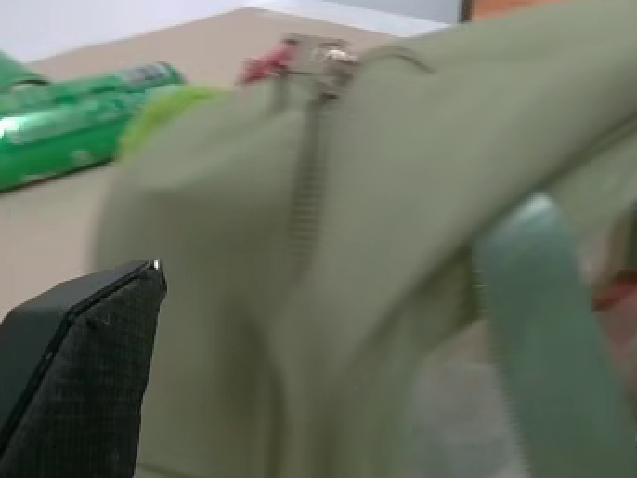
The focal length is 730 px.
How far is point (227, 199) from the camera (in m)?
0.140
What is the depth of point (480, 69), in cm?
15.3
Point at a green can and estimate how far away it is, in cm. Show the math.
Position in the image: (32, 132)
Opposite edges: (64, 83), (87, 165)
Span in the image = √((87 - 64)² + (165 - 83)²) = 85 px
Physical span ≈ 5.2 cm
Depth = focal length · physical span / span in the image = 730 · 5.2 / 85 = 44.7 cm
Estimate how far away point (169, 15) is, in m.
0.796
